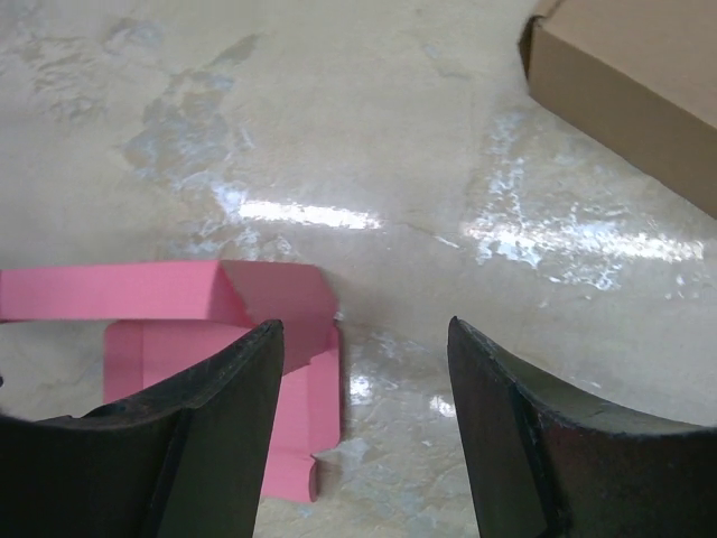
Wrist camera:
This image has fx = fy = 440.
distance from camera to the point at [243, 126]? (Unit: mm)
around 260 millimeters
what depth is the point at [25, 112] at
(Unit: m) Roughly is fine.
around 0.32 meters
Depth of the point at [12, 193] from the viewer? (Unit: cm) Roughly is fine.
around 32 centimeters
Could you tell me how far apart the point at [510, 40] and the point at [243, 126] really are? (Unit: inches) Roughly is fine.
around 6 inches
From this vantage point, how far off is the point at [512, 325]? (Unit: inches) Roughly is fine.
around 8 inches
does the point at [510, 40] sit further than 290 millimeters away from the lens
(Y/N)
N
